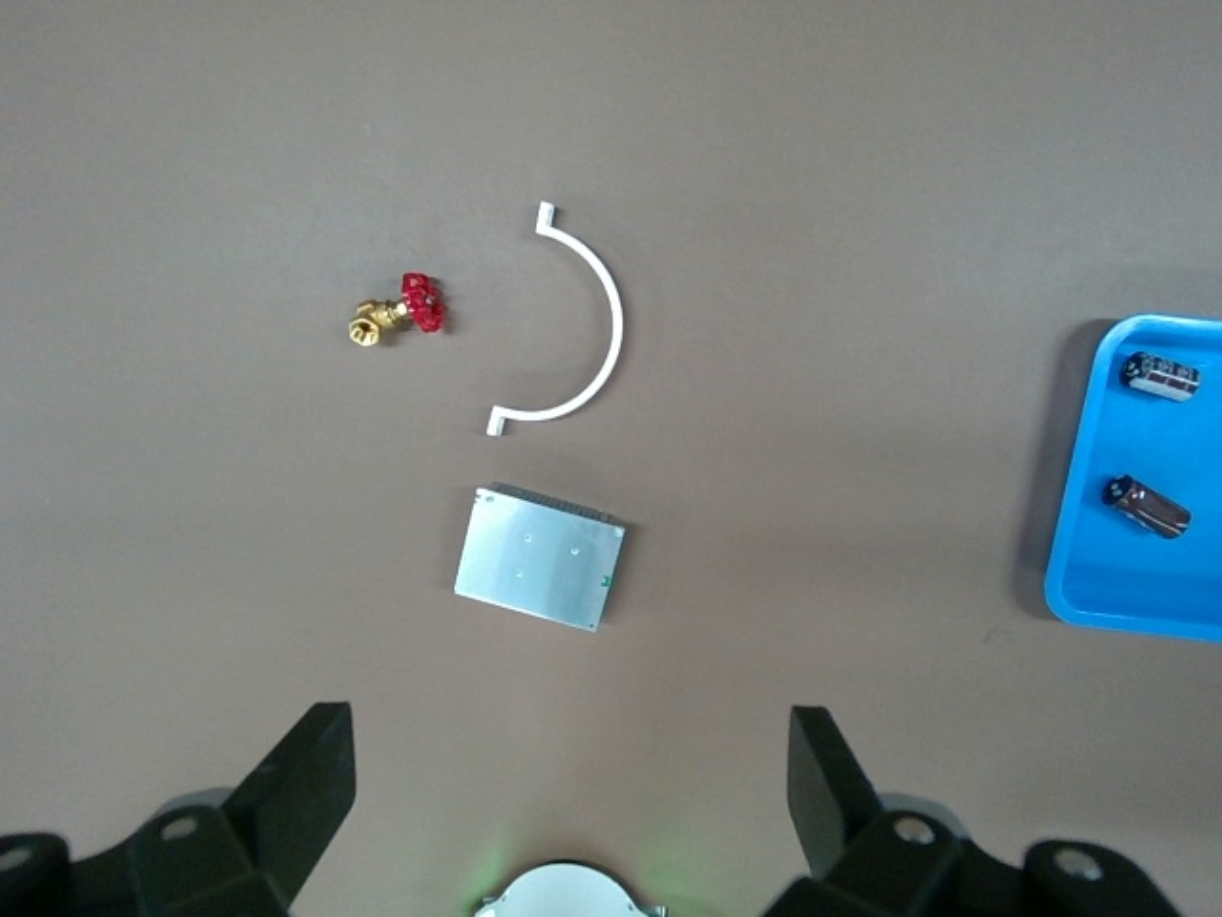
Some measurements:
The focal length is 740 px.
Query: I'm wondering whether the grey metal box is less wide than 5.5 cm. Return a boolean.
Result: false
